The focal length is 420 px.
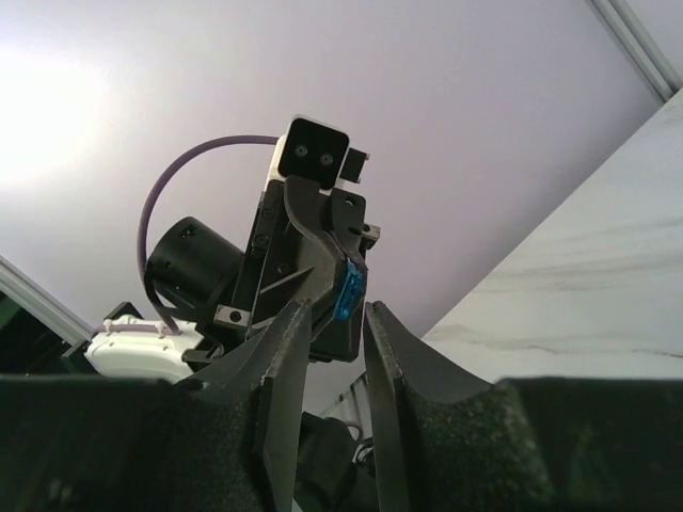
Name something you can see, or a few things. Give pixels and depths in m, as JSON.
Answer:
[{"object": "tiny blue fuse", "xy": [349, 290], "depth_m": 0.151}]

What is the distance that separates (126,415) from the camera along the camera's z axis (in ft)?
0.104

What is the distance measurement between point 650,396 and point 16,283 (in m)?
0.892

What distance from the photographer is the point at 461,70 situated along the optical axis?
684mm

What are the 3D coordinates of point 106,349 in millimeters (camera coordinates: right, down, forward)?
(-242, 92, 423)

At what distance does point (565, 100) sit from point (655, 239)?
0.330 meters

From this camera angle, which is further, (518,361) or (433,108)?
(433,108)

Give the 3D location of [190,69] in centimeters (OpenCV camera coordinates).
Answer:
(-24.3, -29.8, 65.6)

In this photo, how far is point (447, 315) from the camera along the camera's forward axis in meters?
0.739

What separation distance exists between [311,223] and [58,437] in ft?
0.618

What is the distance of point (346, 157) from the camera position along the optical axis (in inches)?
11.24

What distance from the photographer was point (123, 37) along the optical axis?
0.640m

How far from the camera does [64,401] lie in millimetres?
32

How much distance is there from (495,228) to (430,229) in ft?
0.390

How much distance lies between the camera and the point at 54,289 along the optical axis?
2.394 feet

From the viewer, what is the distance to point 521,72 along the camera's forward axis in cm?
69.0

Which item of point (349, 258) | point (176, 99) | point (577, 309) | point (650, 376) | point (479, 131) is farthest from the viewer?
point (479, 131)

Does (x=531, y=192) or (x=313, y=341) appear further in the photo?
(x=531, y=192)
